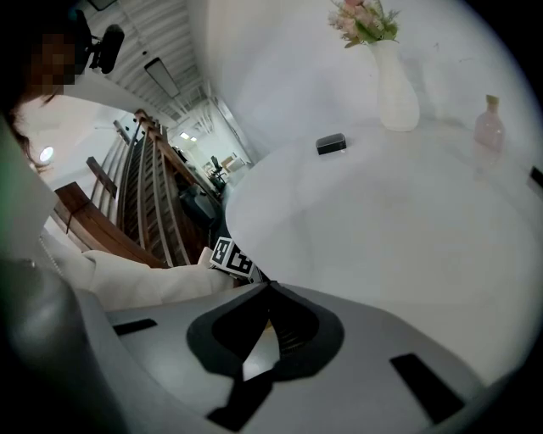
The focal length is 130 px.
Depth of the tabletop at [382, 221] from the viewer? 104 millimeters.
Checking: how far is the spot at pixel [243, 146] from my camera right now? 2797 millimeters.
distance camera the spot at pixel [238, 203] 288 millimeters.
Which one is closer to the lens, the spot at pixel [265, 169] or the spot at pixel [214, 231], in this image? The spot at pixel [265, 169].
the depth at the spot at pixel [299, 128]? 803 millimeters.
